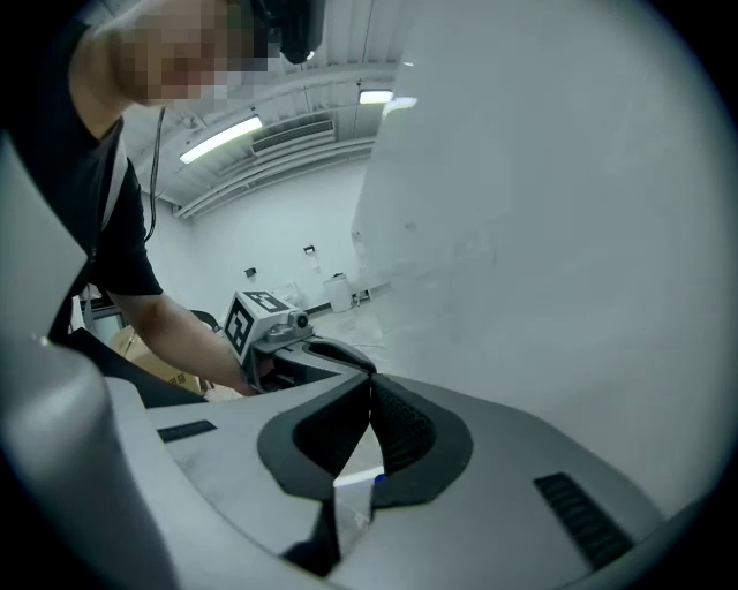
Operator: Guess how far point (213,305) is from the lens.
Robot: 284.6 centimeters
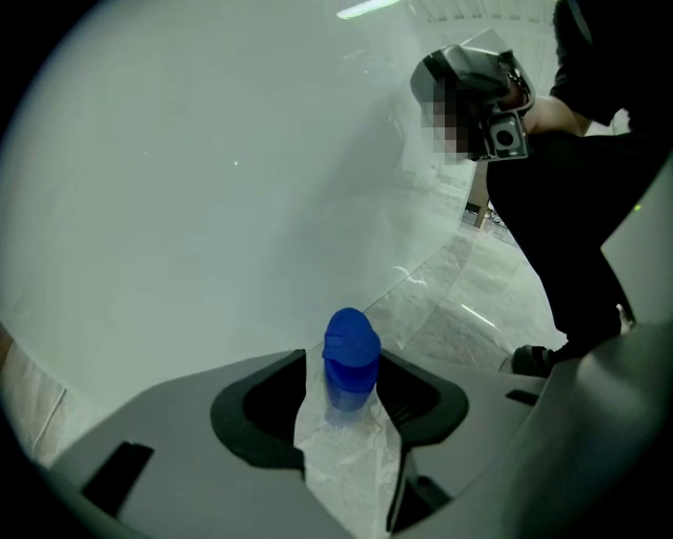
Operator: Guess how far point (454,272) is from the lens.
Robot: 54.1 centimeters
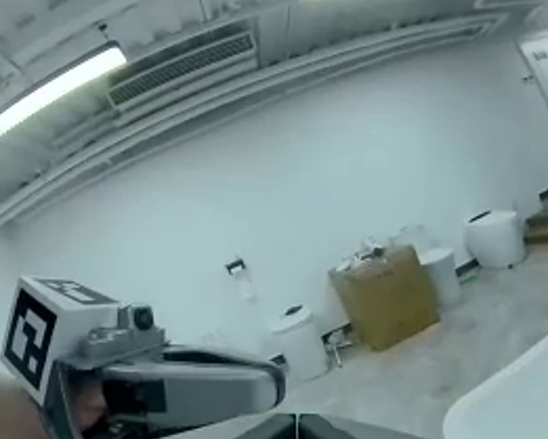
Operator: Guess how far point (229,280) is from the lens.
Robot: 312.3 centimeters
